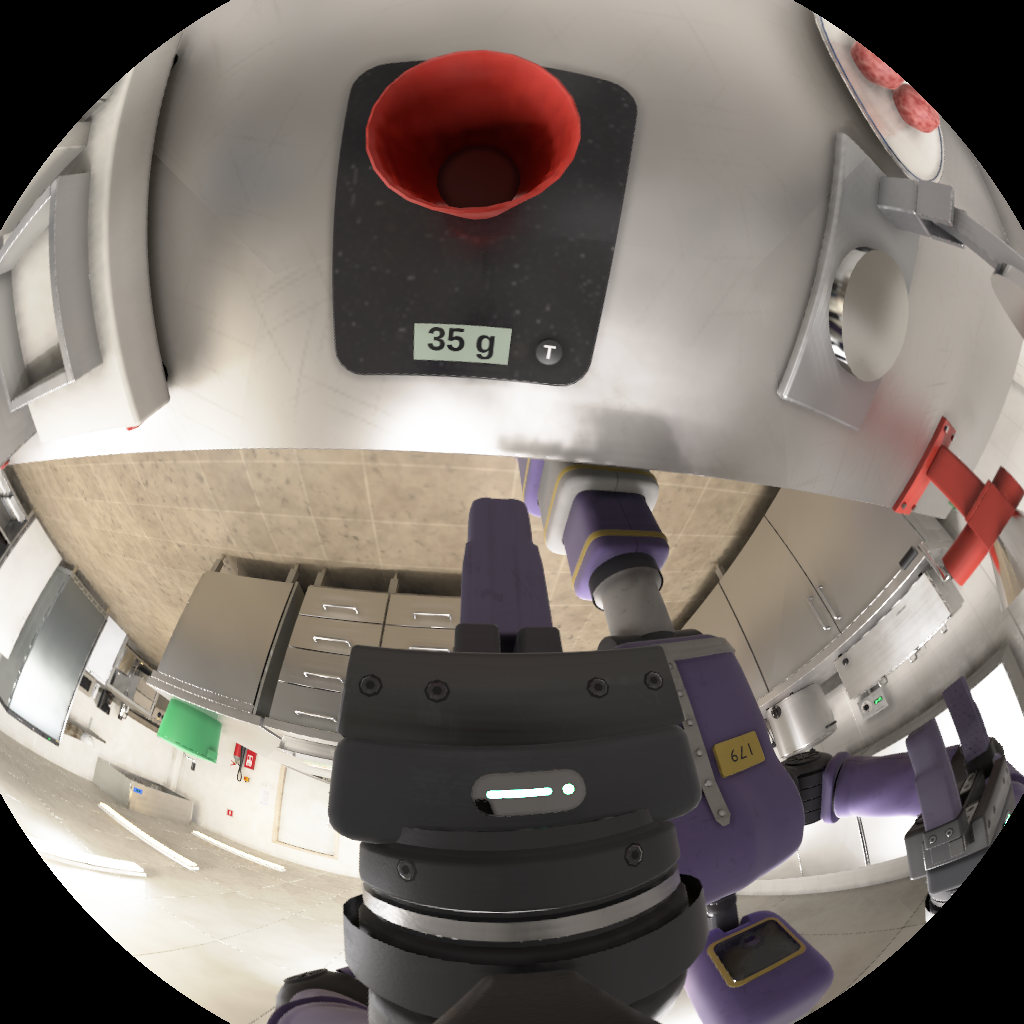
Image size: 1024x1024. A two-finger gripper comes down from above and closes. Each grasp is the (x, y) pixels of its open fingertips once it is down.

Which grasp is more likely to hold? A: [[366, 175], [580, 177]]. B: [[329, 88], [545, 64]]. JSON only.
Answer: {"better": "A", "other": "slips"}

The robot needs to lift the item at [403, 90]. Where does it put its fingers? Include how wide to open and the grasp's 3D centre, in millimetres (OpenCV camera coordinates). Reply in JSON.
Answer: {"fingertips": [[363, 134], [585, 121]], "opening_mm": 88, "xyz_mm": [-15, -153, 74]}

